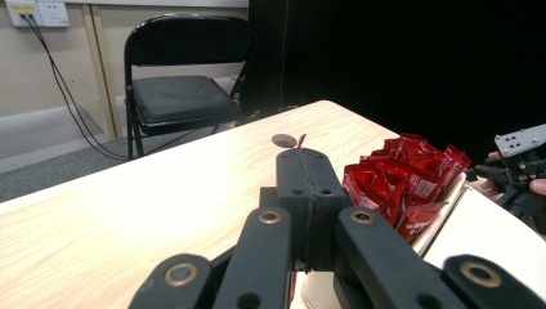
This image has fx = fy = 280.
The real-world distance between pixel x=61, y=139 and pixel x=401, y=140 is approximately 1.61 metres.
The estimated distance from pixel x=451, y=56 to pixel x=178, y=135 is 1.35 metres.
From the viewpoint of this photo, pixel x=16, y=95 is 1.10 metres away.
